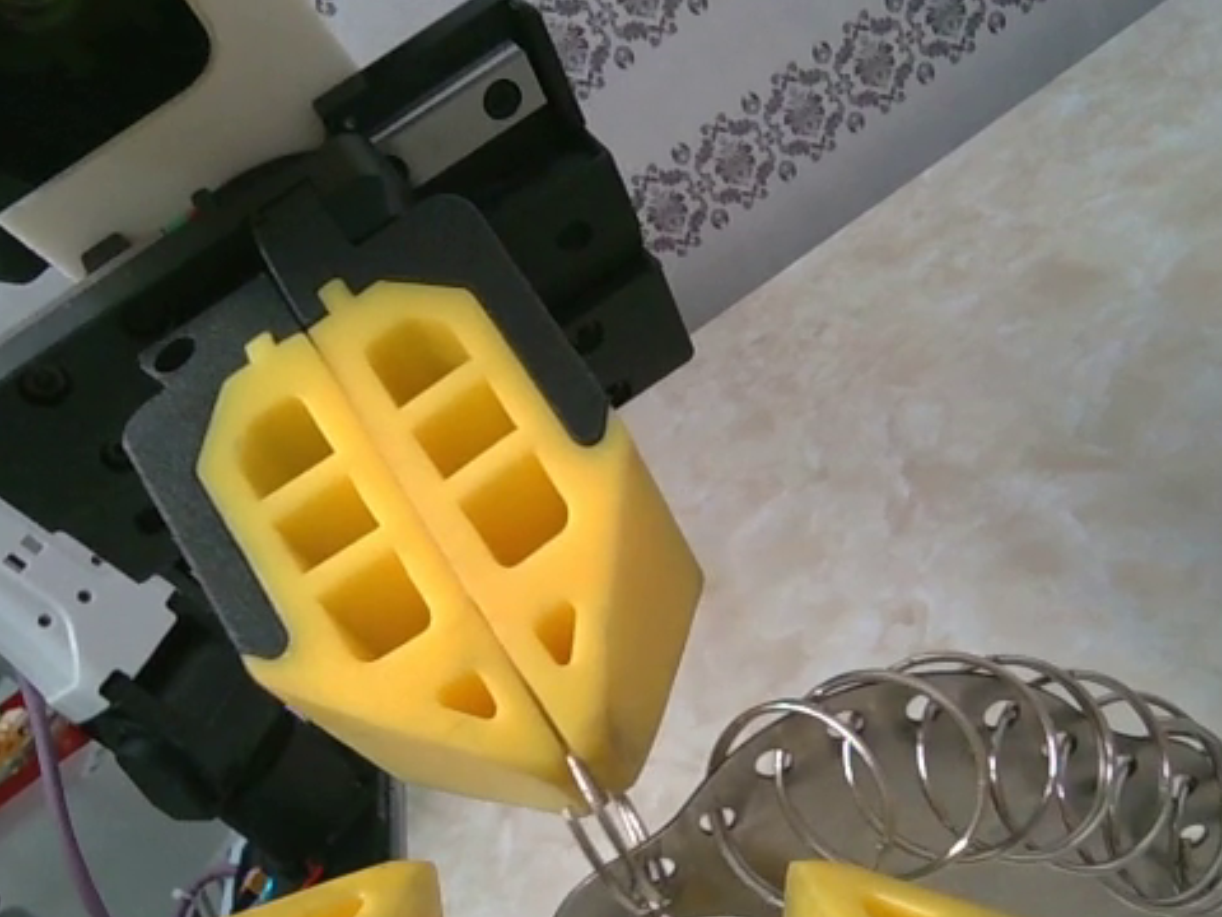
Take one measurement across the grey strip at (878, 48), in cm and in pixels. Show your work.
Physical span ~ 6.6 cm
Edge pixels: (856, 18), (910, 92)
Span in pixels = sqrt((910 - 856)**2 + (92 - 18)**2) = 92 px
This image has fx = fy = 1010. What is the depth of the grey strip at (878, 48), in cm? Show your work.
Depth = focal length * physical span / span in pixels = 1010 * 6.6 / 92 = 72.5 cm
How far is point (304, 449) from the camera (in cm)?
12.6
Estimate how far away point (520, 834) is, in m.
0.454
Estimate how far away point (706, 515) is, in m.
0.551
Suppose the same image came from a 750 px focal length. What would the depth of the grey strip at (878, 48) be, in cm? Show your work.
Depth = focal length * physical span / span in pixels = 750 * 6.6 / 92 = 53.8 cm
